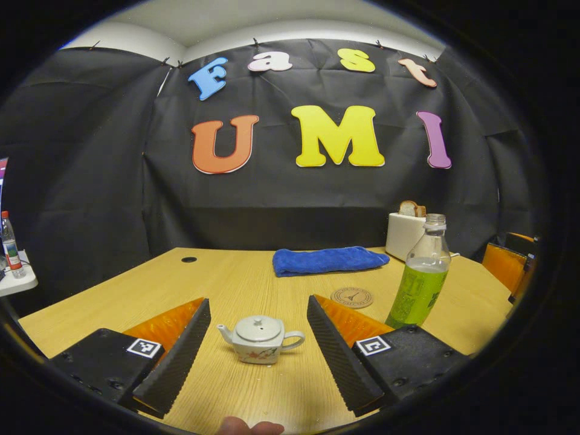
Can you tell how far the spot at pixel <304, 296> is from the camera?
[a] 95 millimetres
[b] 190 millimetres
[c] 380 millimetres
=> [c]
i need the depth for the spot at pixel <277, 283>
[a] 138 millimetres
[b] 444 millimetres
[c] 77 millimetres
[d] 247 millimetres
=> [b]
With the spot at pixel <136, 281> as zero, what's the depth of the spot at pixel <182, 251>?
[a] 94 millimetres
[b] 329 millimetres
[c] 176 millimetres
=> [b]
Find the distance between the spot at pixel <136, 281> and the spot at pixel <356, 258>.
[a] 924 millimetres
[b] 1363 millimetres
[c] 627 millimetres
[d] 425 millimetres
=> [c]
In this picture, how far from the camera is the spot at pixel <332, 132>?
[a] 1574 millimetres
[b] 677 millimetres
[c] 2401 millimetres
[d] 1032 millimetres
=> [b]
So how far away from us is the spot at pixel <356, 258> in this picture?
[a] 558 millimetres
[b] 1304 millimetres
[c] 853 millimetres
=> [a]
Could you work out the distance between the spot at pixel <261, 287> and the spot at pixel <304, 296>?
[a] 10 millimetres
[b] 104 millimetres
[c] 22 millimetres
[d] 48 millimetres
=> [b]
